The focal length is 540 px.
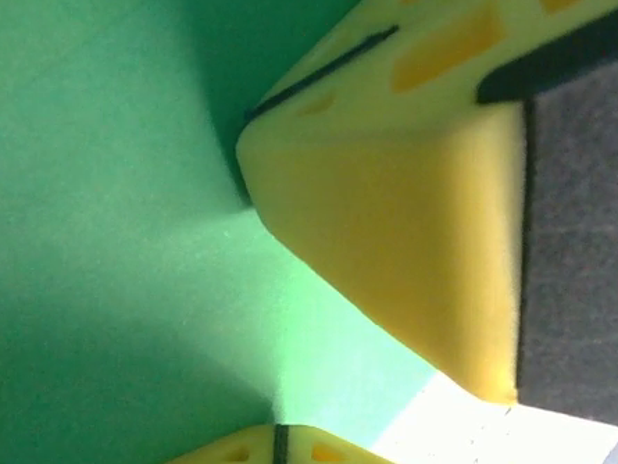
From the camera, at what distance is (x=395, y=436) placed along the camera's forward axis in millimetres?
118

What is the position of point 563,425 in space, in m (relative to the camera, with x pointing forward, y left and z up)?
(0.186, -0.086, -0.066)

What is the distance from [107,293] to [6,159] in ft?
0.065

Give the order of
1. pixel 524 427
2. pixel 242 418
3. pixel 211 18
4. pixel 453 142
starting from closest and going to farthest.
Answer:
pixel 453 142 < pixel 211 18 < pixel 242 418 < pixel 524 427

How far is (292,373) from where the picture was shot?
90 millimetres

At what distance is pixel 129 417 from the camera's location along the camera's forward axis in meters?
0.072

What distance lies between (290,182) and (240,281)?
0.074 ft

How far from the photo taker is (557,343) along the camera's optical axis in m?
0.049

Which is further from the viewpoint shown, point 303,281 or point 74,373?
point 303,281

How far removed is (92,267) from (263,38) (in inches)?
1.39

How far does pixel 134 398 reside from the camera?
7.1 centimetres

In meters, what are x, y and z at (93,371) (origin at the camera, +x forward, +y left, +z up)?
(0.066, 0.027, -0.018)

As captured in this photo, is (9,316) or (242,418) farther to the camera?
(242,418)

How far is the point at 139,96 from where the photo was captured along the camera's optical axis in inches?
2.39

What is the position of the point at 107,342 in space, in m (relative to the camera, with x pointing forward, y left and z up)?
(0.066, 0.026, -0.014)

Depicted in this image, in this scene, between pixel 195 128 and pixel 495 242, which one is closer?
pixel 495 242

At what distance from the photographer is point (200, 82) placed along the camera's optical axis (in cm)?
6.5

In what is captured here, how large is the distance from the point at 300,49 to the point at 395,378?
0.069 meters

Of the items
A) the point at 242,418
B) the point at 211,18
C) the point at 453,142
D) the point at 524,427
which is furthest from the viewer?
the point at 524,427

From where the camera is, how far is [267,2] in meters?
0.068

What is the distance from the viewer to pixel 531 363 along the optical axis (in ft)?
0.170

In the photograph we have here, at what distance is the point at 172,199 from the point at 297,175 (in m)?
0.018

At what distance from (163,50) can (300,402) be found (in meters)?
0.062
